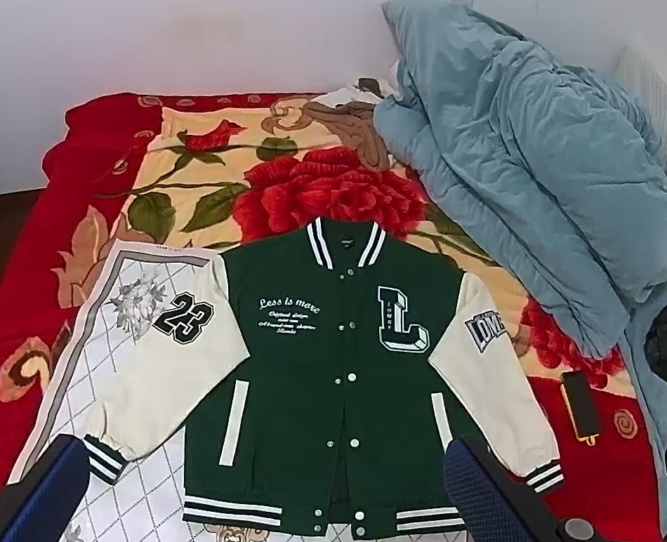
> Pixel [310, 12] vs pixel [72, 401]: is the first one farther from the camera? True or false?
True.
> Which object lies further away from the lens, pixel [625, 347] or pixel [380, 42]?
pixel [380, 42]
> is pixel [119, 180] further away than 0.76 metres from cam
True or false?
True.
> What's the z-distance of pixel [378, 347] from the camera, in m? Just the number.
0.783
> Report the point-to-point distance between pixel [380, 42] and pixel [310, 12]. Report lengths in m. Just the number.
0.236
